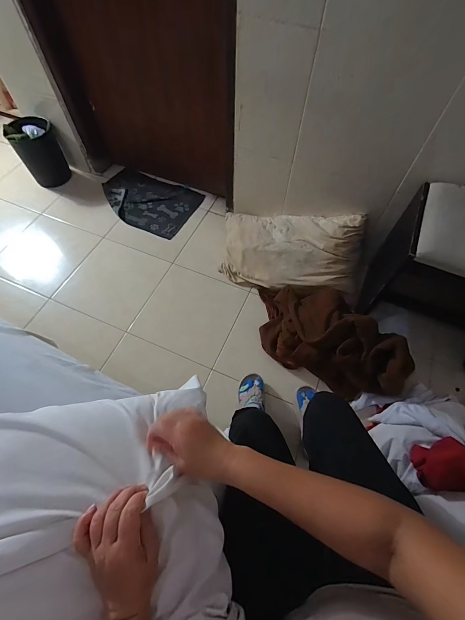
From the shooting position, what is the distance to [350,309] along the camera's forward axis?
1.27 meters

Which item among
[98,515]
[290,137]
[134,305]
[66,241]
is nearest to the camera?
[98,515]

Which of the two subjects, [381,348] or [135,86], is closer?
[381,348]

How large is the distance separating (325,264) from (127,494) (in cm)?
108.1

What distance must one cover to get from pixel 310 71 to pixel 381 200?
499 millimetres

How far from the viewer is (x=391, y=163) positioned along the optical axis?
3.275 feet

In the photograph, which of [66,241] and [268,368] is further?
[66,241]

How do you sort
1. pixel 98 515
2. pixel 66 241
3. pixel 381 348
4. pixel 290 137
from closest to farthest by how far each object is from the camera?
pixel 98 515 → pixel 381 348 → pixel 290 137 → pixel 66 241

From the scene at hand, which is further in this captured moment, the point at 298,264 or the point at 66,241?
the point at 66,241

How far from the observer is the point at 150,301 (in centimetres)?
131.9

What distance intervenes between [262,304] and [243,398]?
413 mm

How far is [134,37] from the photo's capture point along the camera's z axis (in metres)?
1.17

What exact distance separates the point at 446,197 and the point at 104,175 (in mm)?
1647

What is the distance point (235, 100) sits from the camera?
1.05m

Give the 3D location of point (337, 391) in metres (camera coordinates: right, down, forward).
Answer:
(0.394, 0.304, 1.103)

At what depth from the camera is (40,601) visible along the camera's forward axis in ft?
1.03

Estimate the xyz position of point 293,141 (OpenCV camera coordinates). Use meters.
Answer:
(0.223, -0.613, 1.071)

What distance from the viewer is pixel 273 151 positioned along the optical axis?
1.14 m

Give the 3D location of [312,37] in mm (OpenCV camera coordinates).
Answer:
(223, -760, 824)

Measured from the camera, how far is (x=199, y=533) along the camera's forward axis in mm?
396

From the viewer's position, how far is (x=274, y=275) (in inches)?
50.57

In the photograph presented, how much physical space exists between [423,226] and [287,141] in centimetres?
55.5

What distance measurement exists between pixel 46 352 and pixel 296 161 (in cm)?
104.6
